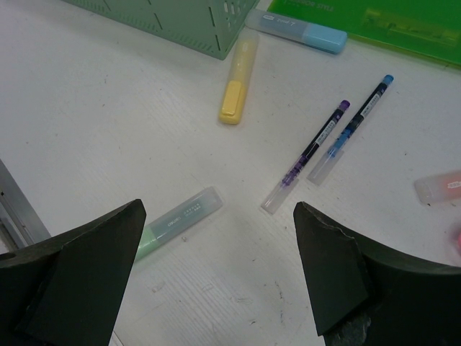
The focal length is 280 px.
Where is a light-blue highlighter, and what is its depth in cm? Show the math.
Pixel: (302, 30)
Edges: (247, 18), (344, 44)
Span in the image = sqrt((344 - 247)^2 + (44 - 18)^2) = 100 px
Actual span ≈ 11.7 cm
Depth = focal length * actual span / span in the image = 280 * 11.7 / 100 = 32.8 cm
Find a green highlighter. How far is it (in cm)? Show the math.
Pixel: (176, 220)
Edges: (167, 212), (180, 233)
Span in the image = sqrt((180 - 167)^2 + (233 - 212)^2) = 25 px
Actual span ≈ 2.6 cm
Depth = focal length * actual span / span in the image = 280 * 2.6 / 25 = 29.1 cm
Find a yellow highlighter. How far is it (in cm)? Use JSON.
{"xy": [236, 90], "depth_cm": 30.3}
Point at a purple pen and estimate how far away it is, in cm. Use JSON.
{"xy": [306, 155], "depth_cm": 28.3}
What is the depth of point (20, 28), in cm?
39.0
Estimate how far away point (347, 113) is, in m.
0.296
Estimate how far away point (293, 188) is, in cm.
28.2
